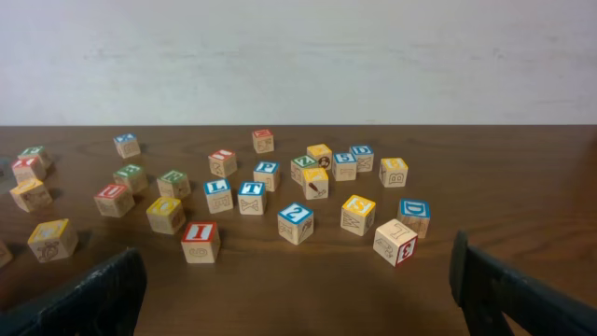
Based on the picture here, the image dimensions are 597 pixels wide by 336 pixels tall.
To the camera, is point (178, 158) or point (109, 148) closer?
point (178, 158)

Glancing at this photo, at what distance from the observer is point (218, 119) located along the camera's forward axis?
2.065 ft

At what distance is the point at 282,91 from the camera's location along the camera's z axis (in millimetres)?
596

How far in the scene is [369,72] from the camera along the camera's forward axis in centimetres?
57.2

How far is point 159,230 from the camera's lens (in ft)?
1.16

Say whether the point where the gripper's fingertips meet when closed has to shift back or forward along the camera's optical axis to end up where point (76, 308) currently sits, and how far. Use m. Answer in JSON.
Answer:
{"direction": "back", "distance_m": 0.030}

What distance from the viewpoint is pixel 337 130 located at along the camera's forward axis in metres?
0.60

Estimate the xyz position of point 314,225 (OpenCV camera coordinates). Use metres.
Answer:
(0.023, 0.071, 0.365)

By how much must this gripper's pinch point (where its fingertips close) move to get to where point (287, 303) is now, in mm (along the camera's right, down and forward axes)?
(-7, 90, 180)

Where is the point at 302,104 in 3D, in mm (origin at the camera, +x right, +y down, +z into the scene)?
(15, -125, 607)

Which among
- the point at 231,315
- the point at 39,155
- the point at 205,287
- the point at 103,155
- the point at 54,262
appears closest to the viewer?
the point at 231,315

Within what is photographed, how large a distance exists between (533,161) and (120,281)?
0.60 m

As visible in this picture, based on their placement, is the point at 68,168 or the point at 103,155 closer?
the point at 68,168

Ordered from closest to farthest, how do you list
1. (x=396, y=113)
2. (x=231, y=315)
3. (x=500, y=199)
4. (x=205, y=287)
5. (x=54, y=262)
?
(x=231, y=315), (x=205, y=287), (x=54, y=262), (x=500, y=199), (x=396, y=113)

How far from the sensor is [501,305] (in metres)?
0.07

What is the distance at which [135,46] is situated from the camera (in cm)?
56.0

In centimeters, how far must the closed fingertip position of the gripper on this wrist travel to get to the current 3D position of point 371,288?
22.2

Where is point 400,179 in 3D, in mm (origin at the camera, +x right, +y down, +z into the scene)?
(148, 19, 426)

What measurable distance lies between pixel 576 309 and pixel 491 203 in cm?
39.0

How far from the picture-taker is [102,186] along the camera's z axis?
1.457 feet

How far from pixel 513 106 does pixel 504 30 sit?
0.15m

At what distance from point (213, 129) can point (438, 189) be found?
0.43 meters

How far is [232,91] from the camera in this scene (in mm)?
598

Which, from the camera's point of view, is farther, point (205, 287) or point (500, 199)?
point (500, 199)

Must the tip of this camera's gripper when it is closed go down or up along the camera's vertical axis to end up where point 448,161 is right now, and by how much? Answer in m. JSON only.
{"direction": "up", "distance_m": 0.042}

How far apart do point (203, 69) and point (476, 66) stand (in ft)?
1.68

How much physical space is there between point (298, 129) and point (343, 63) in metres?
0.15
